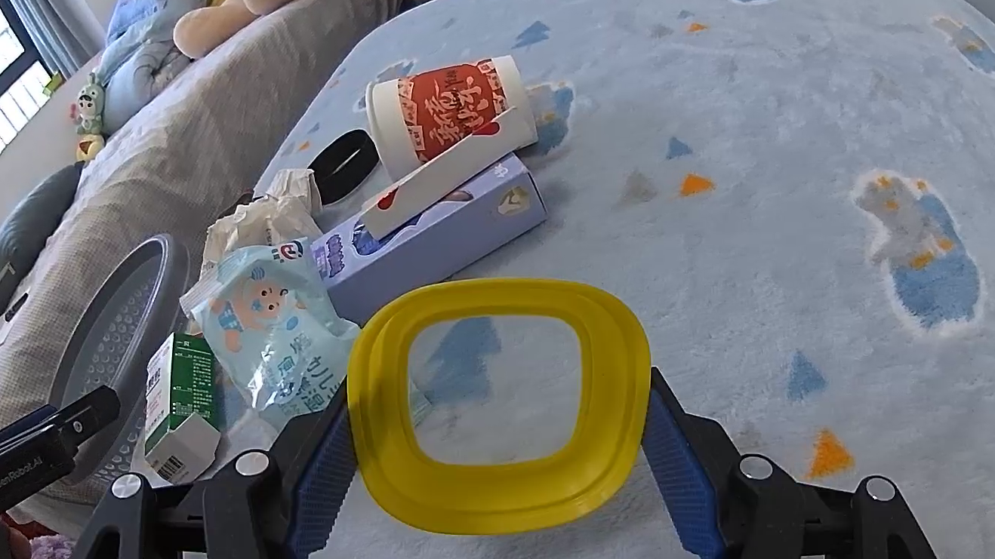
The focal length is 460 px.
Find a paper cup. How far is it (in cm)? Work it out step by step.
Pixel: (418, 116)
Edge pixels: (370, 135), (524, 92)
Apparent span = sqrt((524 - 370)^2 + (135 - 92)^2) = 160 px
True span ≈ 8.1 cm
Distance = focal length * true span / apparent span = 460 * 8.1 / 160 = 23.3 cm
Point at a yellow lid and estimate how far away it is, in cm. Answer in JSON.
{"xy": [535, 494], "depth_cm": 10.7}
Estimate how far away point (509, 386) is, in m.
0.17
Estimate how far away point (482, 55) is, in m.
0.38
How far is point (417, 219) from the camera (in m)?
0.20
